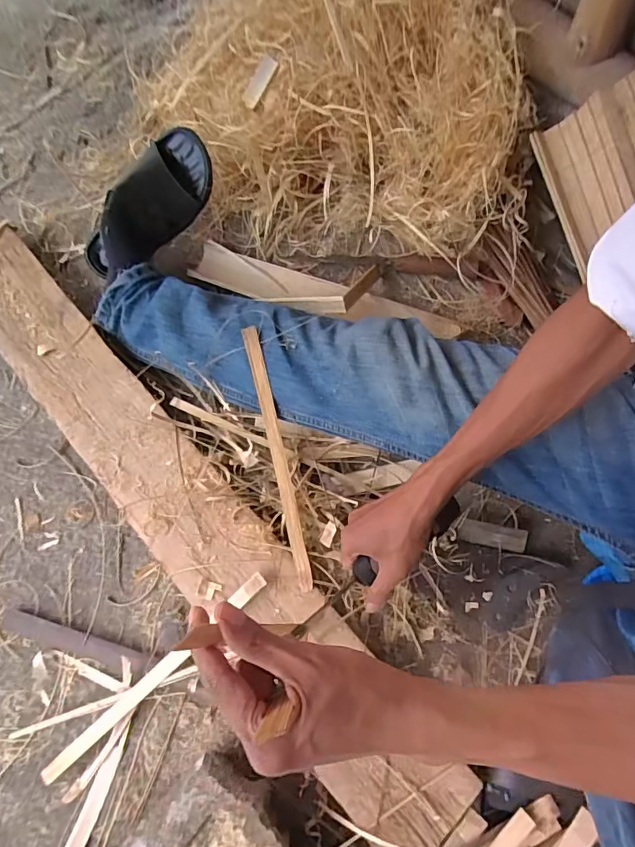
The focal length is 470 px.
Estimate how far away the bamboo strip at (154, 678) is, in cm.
56.3
